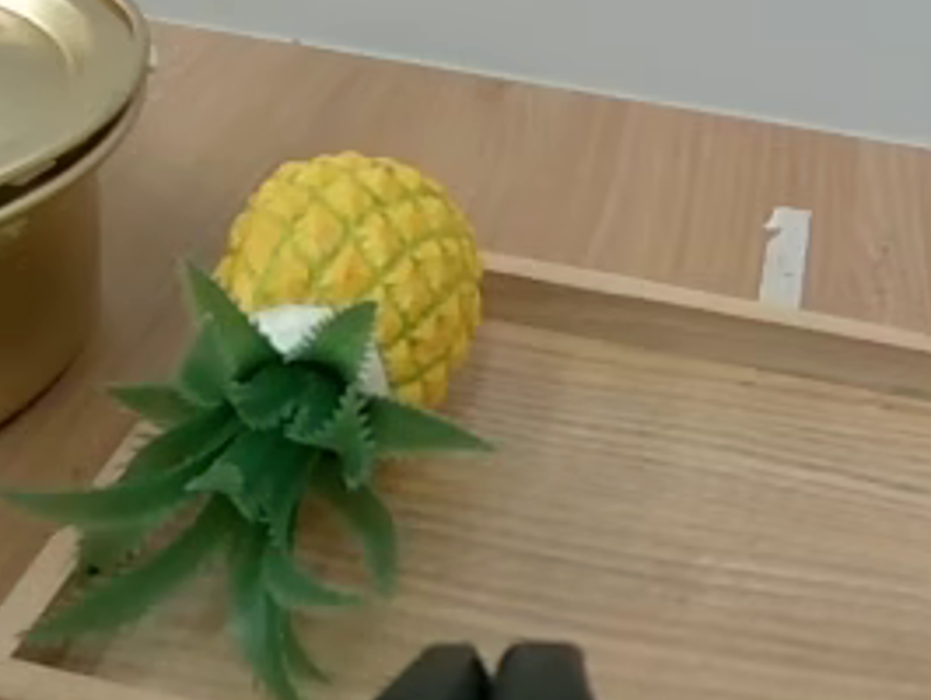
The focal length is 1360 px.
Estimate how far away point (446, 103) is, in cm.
47.0
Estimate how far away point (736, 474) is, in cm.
31.6
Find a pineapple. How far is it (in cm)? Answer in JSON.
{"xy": [337, 316], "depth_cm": 26.6}
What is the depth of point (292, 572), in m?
0.247
